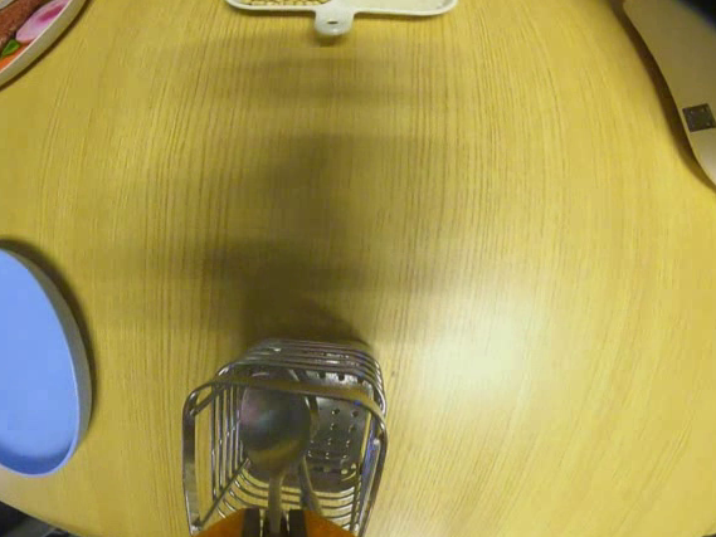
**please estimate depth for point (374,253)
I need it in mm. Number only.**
220

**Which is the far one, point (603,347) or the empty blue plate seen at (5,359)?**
empty blue plate seen at (5,359)

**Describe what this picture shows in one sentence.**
A gripper with orange tips is at a metal wire basket with a spoon in it, on a light wood-grain tabletop with a blue dish and other items around the edges.

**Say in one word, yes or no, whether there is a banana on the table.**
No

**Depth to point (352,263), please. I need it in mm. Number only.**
222

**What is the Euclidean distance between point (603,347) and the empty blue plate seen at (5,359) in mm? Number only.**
428

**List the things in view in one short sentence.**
There is a metal wire basket, a spoon, a blue dish, part of a patterned dish, a white-rimmed item with a tab, a pale object with a dark square, orange gripper tips and a wooden tabletop.

